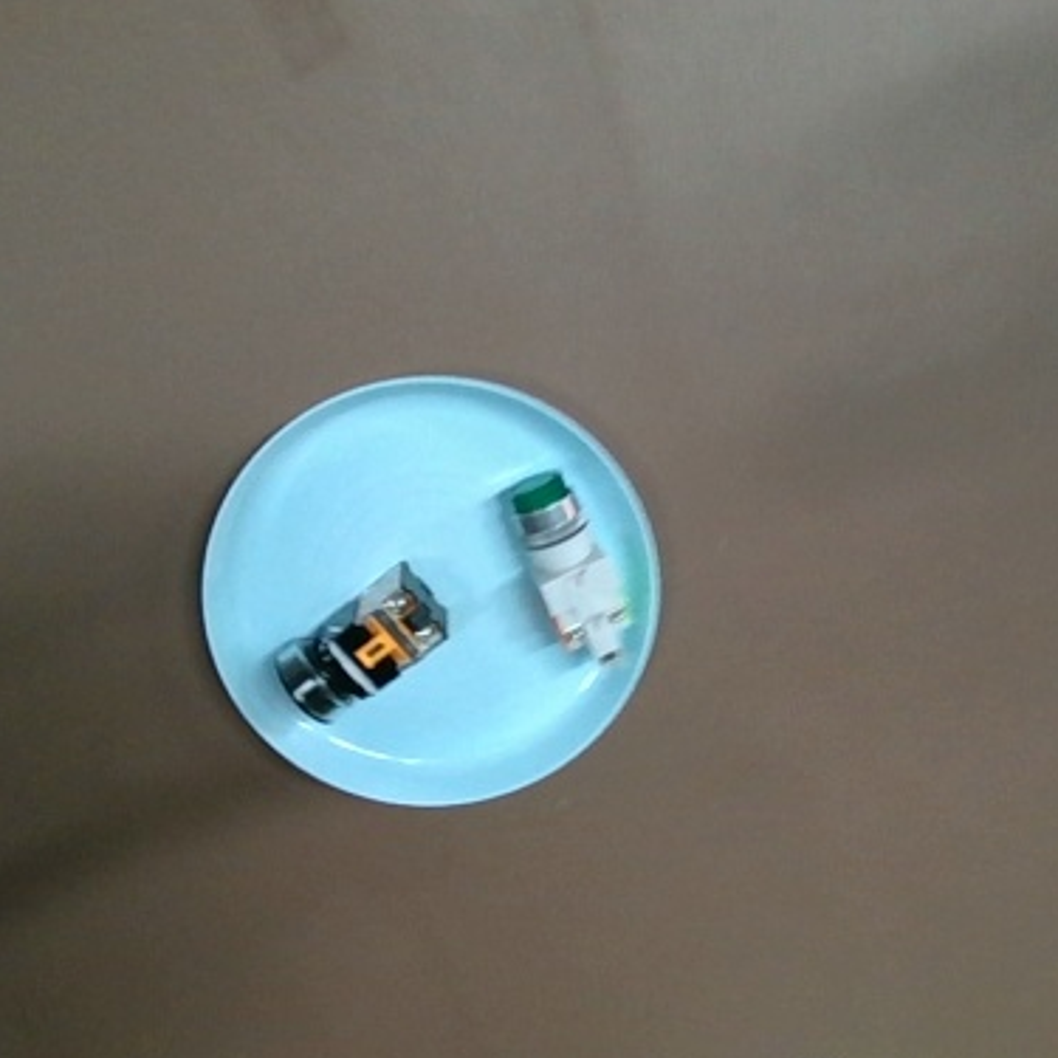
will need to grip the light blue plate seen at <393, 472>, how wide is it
Around 18.6 centimeters.
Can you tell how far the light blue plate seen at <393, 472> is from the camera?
Around 43.9 centimeters.
